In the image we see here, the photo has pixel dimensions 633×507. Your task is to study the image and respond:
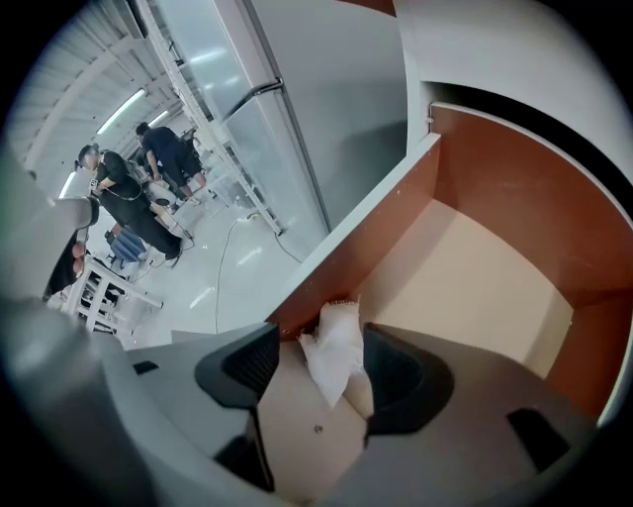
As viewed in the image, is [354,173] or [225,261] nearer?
[354,173]

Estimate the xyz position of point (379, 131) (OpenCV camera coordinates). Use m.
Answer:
(0.165, -0.332, 0.326)

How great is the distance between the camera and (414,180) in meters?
0.12

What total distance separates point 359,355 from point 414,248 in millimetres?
139

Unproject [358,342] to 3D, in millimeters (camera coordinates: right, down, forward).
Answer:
(39, 88, 133)

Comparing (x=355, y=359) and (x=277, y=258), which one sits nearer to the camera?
(x=355, y=359)

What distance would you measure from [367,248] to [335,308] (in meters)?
0.07

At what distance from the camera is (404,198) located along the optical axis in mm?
125

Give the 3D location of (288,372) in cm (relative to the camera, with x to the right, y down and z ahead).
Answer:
(-3.1, 12.2, 12.7)

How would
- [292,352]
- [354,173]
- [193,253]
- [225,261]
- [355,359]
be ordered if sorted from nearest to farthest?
[355,359] < [292,352] < [354,173] < [225,261] < [193,253]

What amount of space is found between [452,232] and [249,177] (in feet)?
2.68

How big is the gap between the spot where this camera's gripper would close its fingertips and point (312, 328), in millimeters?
77

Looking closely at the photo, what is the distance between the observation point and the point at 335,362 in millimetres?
126

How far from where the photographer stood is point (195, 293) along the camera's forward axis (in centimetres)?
101.2

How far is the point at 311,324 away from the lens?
0.17 m

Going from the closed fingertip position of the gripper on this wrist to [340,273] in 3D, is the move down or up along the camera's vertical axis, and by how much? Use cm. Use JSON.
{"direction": "up", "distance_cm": 3.4}

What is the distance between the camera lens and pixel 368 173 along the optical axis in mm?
399

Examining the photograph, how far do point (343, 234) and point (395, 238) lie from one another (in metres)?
0.10

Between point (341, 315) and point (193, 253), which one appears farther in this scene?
point (193, 253)

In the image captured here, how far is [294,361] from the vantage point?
0.14m

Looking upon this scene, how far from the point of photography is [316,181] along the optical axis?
0.30 metres

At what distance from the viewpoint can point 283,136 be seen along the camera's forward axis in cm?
20.5

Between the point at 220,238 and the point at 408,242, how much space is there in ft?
4.89

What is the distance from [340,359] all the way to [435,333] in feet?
0.34

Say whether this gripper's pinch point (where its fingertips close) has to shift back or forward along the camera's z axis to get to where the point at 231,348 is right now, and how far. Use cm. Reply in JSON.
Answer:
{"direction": "back", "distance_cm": 5.3}

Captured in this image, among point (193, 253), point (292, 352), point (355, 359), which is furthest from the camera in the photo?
point (193, 253)

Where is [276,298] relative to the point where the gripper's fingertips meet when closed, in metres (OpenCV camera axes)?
(-0.025, -0.018, 0.003)
